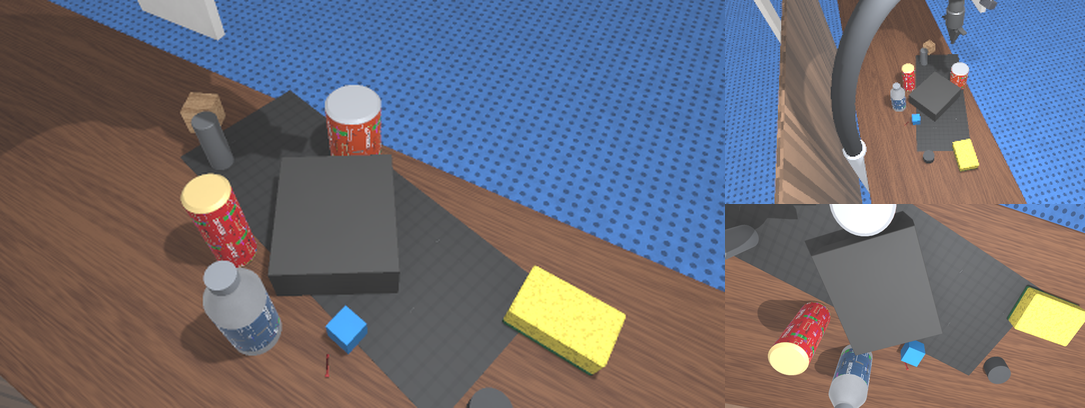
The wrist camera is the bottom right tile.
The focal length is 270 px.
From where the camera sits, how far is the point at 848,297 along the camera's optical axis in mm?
392

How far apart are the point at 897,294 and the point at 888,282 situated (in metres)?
0.024

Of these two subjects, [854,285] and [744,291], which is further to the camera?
[744,291]

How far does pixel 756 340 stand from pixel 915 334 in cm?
29.8

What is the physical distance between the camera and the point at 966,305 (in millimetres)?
468

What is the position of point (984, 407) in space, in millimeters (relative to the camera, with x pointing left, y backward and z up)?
(-171, -573, -217)

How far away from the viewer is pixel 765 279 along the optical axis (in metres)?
0.440

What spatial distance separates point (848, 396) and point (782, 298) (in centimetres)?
20.3

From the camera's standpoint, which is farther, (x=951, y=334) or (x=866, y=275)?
(x=951, y=334)

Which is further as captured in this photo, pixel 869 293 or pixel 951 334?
pixel 951 334

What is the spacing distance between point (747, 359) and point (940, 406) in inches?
15.71

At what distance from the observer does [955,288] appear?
1.486 ft

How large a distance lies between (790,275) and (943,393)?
1.229 ft

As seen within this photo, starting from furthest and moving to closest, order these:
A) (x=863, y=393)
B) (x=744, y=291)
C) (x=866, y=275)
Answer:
(x=744, y=291) > (x=863, y=393) > (x=866, y=275)

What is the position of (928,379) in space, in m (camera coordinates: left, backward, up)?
(-0.048, -0.538, -0.149)

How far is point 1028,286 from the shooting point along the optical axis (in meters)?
0.452

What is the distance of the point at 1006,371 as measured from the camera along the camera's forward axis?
49.7 cm

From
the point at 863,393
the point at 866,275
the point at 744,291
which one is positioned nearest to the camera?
the point at 866,275

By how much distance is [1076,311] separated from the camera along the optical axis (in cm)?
43.4

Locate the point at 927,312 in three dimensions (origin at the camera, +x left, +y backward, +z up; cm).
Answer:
(-3.5, -40.5, -1.0)

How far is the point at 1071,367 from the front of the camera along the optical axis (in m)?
0.532

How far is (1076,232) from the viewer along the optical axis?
418 mm
